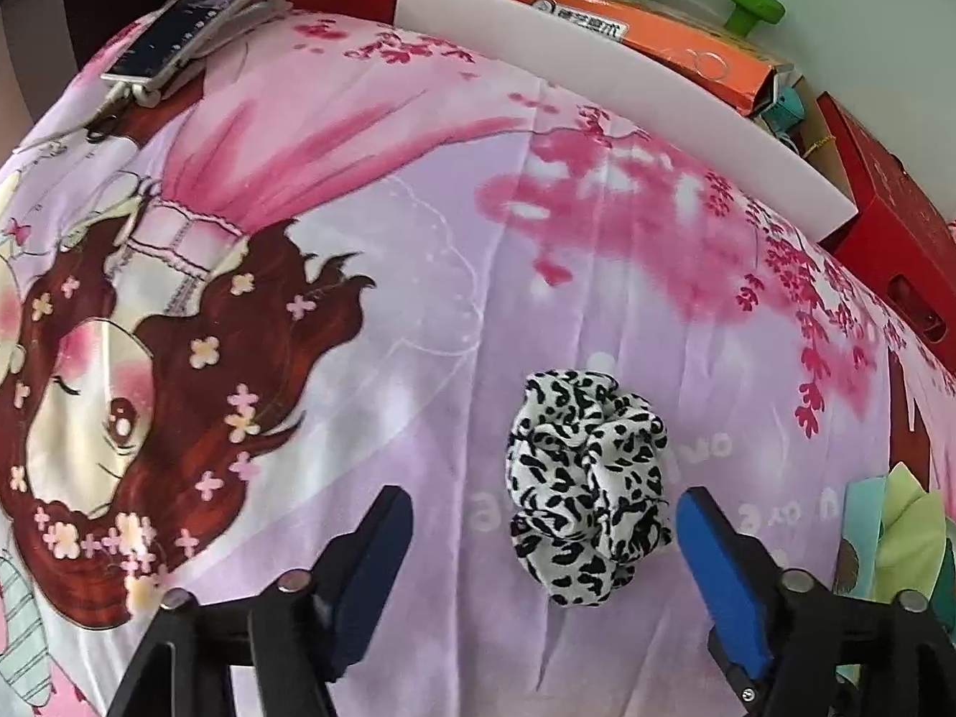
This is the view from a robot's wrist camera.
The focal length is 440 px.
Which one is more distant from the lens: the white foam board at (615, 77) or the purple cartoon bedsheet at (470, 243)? The white foam board, by depth.
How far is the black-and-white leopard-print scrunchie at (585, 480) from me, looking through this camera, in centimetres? About 14 centimetres.
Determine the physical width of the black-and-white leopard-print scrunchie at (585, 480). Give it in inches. Close to 2 inches.
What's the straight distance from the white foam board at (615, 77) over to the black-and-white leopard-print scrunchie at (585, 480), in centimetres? Around 28 centimetres.
